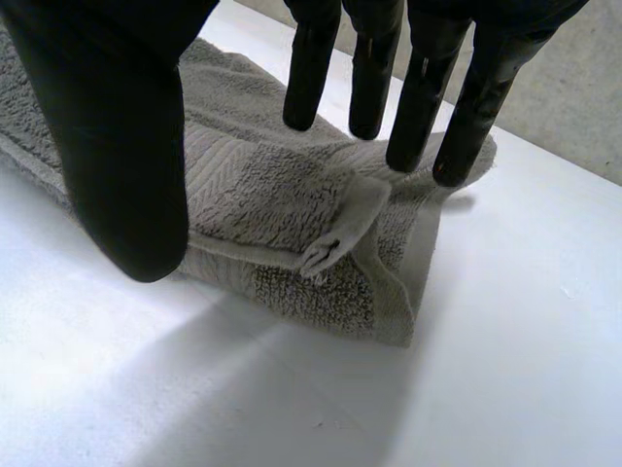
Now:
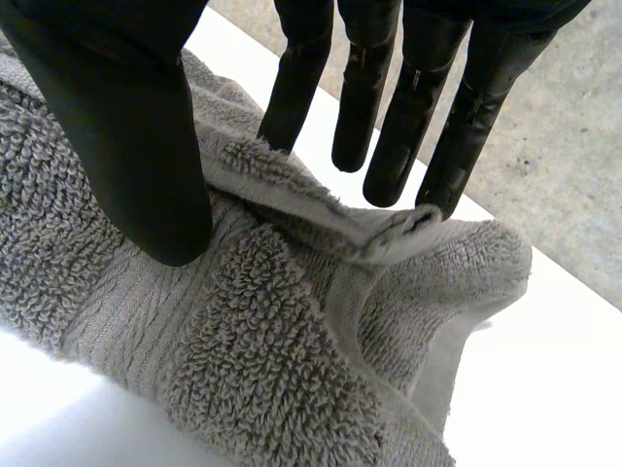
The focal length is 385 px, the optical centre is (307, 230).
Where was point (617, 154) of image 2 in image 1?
[580, 37]
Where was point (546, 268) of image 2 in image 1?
[530, 152]
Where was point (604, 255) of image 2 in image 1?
[580, 131]
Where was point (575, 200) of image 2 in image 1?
[549, 88]
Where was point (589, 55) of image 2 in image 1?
out of view
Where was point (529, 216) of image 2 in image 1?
[511, 111]
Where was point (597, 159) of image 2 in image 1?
[563, 45]
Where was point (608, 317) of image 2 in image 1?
[586, 182]
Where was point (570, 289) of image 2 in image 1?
[552, 166]
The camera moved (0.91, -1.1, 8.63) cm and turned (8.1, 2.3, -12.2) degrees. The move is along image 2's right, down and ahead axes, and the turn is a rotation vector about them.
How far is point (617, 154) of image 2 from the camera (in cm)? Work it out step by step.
Same point in image 1: (580, 37)
Lens distortion: small
With the camera's turn undone = (580, 37) rotated by (-8.1, -2.3, 12.2) degrees = (572, 159)
Parallax in x = 572 − 617 = -45 px
Pixels from centre = 572 − 307 = 265 px
Depth = (focal length × move right − pixels from centre × move ahead) / parallax = (385 × 0.91 − 265 × 8.63) / (-45) = (350.35 − 2286.95) / (-45) = -1936.6 / (-45) = 43.0 cm
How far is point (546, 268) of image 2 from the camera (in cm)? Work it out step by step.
Same point in image 1: (530, 152)
Lens distortion: small
With the camera's turn undone = (530, 152) rotated by (-8.1, -2.3, 12.2) degrees = (513, 254)
Parallax in x = 513 − 546 = -33 px
Pixels from centre = 513 − 307 = 206 px
Depth = (focal length × move right − pixels from centre × move ahead) / parallax = (385 × 0.91 − 206 × 8.63) / (-33) = (350.35 − 1777.78) / (-33) = -1427.43 / (-33) = 43.3 cm
